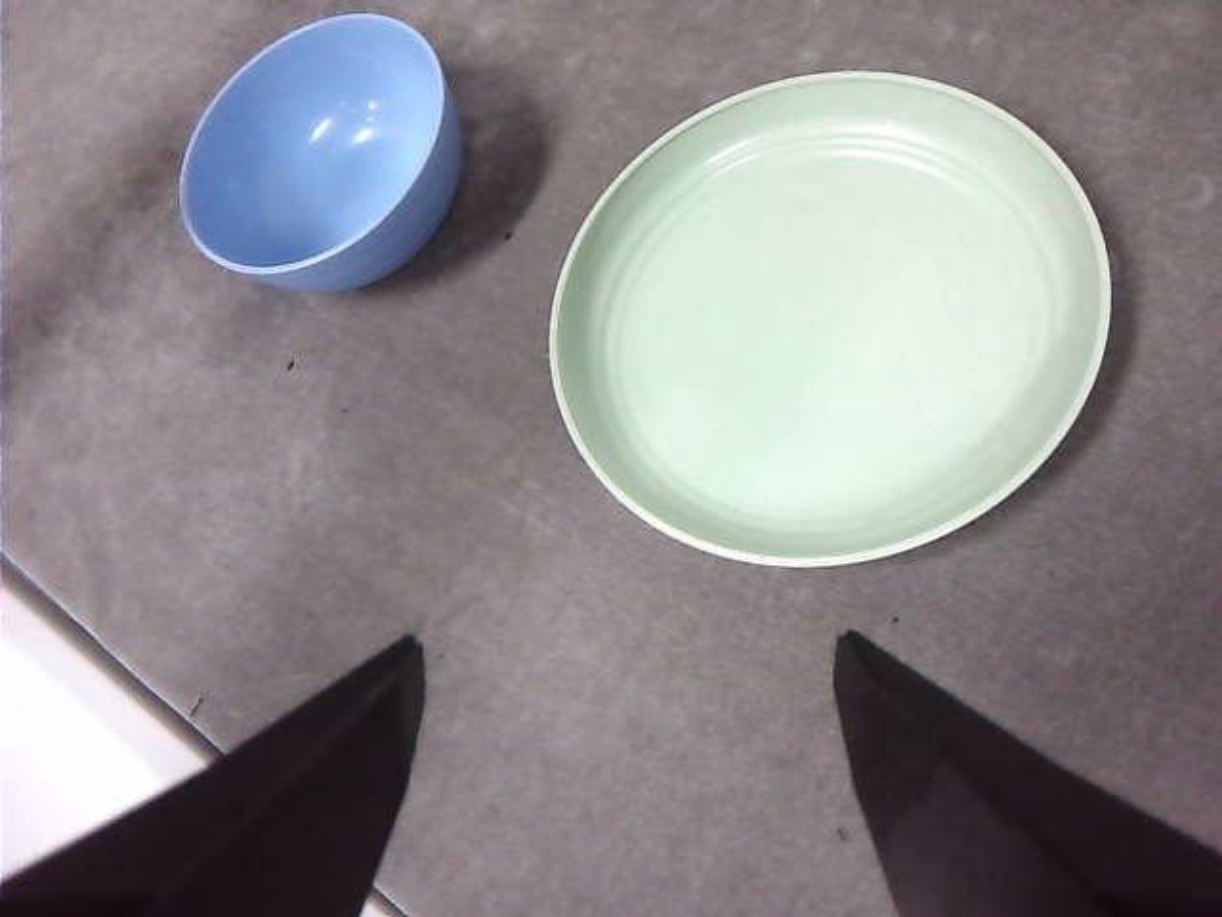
Out of the green plate at (829, 310) and the blue bowl at (325, 157), which is the smaller object in actual size? Format: JSON
Answer: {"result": "blue bowl"}
Which direction, right or left, would a robot push the green plate at (829, 310) to get it to the blue bowl at (325, 157)? Format: JSON
Answer: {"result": "left"}
Take the blue bowl at (325, 157) as the reference point: in the frame, is the green plate at (829, 310) up or down from it? Format: JSON
Answer: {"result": "down"}
